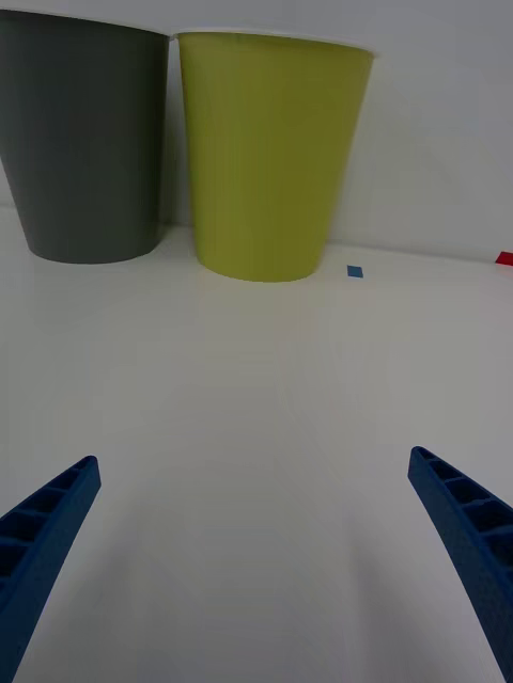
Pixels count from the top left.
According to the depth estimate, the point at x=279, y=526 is 8.4 inches from the camera.
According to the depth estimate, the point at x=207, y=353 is 13.5 inches from the camera.
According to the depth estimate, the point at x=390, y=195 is 23.0 inches from the camera.
